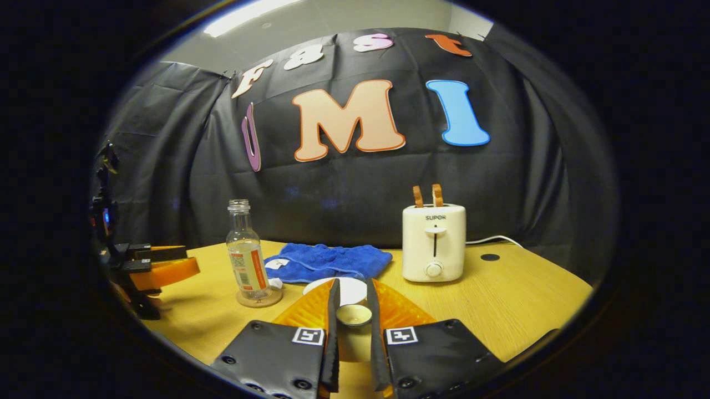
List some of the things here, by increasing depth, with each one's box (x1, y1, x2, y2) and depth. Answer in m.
- clear glass bottle: [226, 200, 270, 300], 0.243 m
- round wooden coaster: [236, 287, 283, 308], 0.272 m
- white toaster: [402, 203, 466, 282], 0.299 m
- blue cloth: [265, 243, 392, 283], 0.414 m
- blue letter I: [426, 80, 490, 146], 0.438 m
- orange letter M: [292, 80, 405, 162], 0.510 m

